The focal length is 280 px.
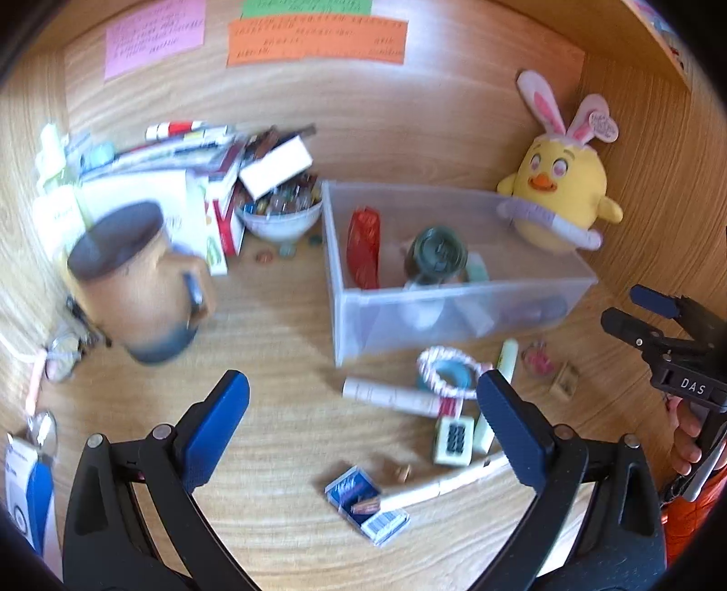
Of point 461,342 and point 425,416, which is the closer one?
point 425,416

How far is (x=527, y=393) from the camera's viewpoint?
0.202 m

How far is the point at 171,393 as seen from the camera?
17.7cm

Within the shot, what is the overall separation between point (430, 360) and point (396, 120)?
0.968 feet

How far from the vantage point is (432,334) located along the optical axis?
216mm

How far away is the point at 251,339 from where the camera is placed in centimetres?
22.4

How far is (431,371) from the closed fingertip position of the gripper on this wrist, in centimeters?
6.4

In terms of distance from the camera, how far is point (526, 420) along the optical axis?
68 mm

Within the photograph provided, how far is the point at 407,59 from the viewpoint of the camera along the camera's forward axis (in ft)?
0.817

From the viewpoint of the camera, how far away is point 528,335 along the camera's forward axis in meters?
0.245

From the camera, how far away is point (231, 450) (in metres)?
0.157

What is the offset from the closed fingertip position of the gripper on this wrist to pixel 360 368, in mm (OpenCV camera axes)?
(-2, 23, 84)

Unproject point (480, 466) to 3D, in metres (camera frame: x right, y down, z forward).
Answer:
(0.077, 0.114, 0.148)

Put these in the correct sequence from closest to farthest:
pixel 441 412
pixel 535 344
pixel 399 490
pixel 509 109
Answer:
1. pixel 399 490
2. pixel 441 412
3. pixel 535 344
4. pixel 509 109

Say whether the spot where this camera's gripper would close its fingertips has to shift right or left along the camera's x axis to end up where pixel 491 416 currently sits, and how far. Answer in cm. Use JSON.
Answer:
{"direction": "right", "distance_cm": 4.7}

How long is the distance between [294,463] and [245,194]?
0.261 meters

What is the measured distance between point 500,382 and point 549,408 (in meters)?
0.165

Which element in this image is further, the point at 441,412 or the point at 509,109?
the point at 509,109

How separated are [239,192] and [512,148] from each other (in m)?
0.404

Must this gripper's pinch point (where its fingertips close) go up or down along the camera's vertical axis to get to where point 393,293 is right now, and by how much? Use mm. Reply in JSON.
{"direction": "up", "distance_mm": 35}

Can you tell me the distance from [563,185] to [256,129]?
15.53 inches

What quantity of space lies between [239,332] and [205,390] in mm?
62

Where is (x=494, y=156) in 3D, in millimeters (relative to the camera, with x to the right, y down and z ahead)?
(206, -216, 366)

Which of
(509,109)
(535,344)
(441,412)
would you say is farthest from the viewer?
(509,109)

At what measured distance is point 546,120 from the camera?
0.949ft

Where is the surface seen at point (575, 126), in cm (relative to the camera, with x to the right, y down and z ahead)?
(31.7, -25.1, 26.8)

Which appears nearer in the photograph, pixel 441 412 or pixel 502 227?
pixel 441 412
